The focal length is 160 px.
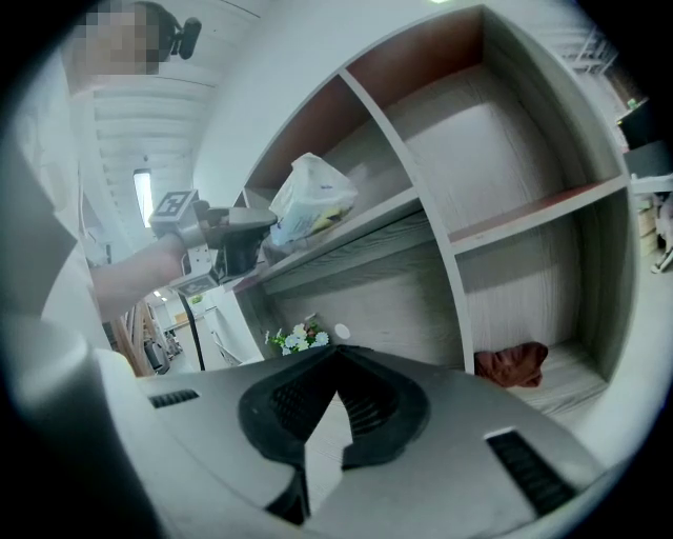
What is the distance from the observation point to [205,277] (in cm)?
17.6

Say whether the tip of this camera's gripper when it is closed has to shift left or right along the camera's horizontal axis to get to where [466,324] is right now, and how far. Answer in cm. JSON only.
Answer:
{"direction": "right", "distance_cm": 14.7}

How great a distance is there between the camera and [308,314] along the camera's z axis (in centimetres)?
50.0

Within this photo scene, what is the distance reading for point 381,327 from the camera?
1.170 feet

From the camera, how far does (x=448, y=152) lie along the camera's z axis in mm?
199

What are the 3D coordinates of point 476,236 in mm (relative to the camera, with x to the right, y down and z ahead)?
(129, -28, 117)

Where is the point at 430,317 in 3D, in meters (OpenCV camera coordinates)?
(0.187, 0.103, 0.284)

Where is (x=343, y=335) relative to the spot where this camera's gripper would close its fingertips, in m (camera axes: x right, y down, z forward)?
(0.024, 0.145, 0.326)

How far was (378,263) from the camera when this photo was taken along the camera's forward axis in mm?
323

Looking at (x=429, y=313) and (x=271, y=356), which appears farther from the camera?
(x=271, y=356)

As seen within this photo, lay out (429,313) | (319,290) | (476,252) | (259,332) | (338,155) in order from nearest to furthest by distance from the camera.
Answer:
1. (476,252)
2. (429,313)
3. (338,155)
4. (319,290)
5. (259,332)

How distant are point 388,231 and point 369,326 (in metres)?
0.236

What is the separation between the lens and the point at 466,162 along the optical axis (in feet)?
0.619

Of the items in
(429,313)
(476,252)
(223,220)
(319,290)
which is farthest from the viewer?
(319,290)

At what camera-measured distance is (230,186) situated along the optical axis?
64.7 centimetres

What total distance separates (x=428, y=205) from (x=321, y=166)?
0.486 feet

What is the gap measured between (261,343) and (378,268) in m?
0.522

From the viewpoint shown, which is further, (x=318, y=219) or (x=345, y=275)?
(x=345, y=275)

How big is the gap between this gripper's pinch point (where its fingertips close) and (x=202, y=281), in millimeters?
196

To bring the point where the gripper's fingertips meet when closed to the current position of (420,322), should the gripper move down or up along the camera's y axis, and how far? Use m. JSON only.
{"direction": "down", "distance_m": 0.065}

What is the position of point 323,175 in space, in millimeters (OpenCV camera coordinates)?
(-19, -123, 198)

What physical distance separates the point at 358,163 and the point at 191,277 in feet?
1.147

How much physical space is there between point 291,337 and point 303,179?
35.9cm

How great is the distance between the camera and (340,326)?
0.431m

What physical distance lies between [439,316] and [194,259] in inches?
16.41

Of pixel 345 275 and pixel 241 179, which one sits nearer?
pixel 345 275

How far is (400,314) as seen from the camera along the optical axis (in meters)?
0.322
